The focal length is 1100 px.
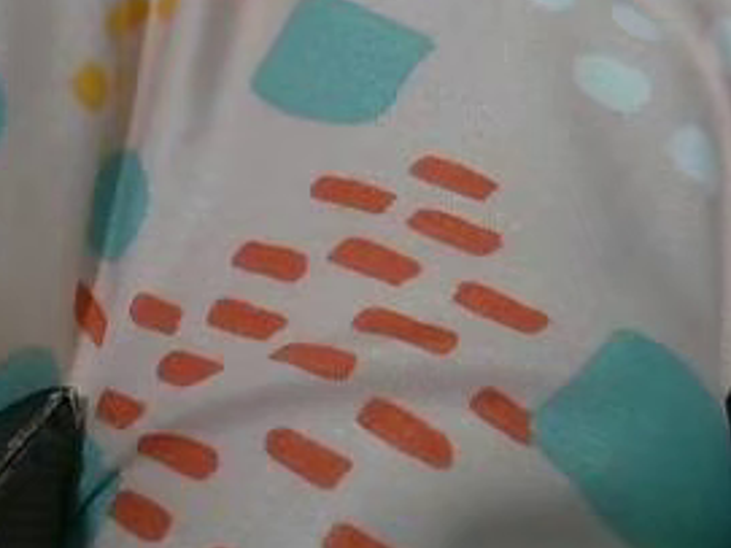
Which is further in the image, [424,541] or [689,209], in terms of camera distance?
[689,209]

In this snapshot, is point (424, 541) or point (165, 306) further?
point (165, 306)

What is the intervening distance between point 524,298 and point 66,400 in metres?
0.044

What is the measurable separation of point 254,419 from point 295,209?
0.024 m

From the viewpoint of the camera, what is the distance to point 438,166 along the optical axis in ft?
0.357

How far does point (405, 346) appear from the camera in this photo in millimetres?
97

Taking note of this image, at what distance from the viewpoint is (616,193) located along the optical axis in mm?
110

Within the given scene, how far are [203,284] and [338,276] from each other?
14 mm

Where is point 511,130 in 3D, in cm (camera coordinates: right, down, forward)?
(1.4, -1.4, 11.1)

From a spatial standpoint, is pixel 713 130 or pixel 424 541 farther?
pixel 713 130

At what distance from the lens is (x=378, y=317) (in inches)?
3.91

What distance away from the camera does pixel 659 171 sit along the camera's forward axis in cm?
11.3

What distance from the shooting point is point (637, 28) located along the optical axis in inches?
4.73

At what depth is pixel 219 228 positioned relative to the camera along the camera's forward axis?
110 mm

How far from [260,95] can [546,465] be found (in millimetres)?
50

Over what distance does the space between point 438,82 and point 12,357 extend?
51mm

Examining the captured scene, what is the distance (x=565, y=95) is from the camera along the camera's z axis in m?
0.113

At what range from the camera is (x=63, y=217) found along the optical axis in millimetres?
107

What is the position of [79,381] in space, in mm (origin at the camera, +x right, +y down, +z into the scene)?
(-28, 11, 107)

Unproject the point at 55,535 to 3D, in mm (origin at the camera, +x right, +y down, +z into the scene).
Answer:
(-28, 23, 96)
